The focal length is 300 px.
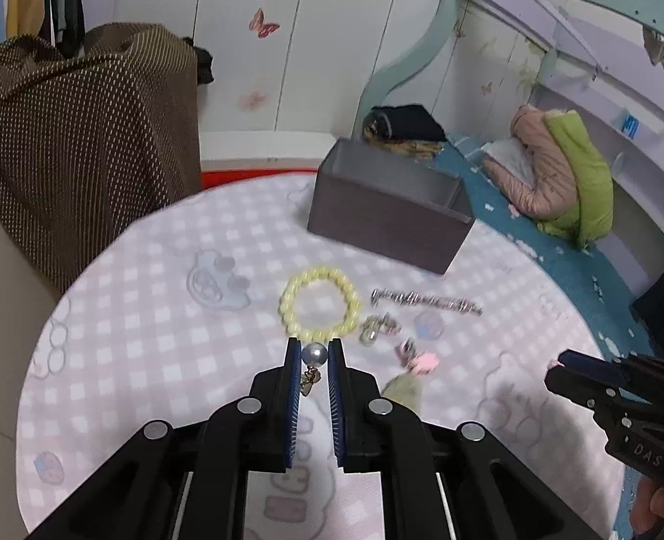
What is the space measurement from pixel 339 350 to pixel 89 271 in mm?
229

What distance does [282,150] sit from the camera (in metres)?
1.104

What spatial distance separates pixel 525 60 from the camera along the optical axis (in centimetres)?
119.4

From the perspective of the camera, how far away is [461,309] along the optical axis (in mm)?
259

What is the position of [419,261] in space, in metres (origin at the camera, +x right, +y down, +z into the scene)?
(0.082, -0.008, 0.278)

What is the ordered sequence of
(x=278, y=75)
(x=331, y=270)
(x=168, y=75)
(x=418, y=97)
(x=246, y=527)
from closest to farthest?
(x=246, y=527) → (x=331, y=270) → (x=168, y=75) → (x=278, y=75) → (x=418, y=97)

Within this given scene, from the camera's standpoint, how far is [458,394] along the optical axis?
0.197m

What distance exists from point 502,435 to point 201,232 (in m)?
0.306

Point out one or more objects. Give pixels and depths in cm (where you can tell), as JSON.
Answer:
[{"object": "dark grey open box", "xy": [387, 216], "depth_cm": 25.4}, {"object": "silver chain", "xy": [427, 300]}, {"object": "yellow bead bracelet", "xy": [319, 305]}, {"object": "pink checked tablecloth", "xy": [141, 329], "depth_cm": 18.0}, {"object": "grey pearl earring", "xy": [314, 354], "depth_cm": 12.2}, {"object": "brown dotted cloth bag", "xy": [82, 137], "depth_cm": 37.7}]

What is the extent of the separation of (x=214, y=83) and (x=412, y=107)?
87.7cm

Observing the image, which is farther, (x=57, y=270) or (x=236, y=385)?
(x=57, y=270)

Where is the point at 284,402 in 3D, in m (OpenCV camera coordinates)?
(-0.014, 0.039, 0.083)

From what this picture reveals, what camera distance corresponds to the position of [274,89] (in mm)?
1114

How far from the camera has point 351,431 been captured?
7.2cm

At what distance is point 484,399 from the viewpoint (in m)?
0.197

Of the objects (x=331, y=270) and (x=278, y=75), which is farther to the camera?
(x=278, y=75)

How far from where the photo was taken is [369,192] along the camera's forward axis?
0.799 ft

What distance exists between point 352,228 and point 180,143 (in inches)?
25.45
